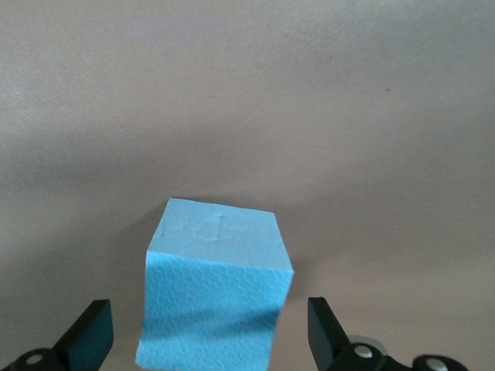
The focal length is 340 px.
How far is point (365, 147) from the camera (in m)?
0.177
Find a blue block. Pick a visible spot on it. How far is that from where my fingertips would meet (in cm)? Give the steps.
Where the fingertips would meet: pixel (210, 305), depth ≈ 16.4 cm
Blue block: pixel (219, 272), depth ≈ 12.9 cm
Ahead = object depth - fingertip depth = 12.9 - 16.4 = -3.5 cm
Right of the fingertips ≈ 0.6 cm
Down from the fingertips ≈ -2.5 cm
Distance = √(ahead² + right² + down²) = √((-3.5)² + 0.6² + (-2.5)²) = 4.3 cm
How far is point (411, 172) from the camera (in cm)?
18.1
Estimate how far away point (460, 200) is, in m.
0.187
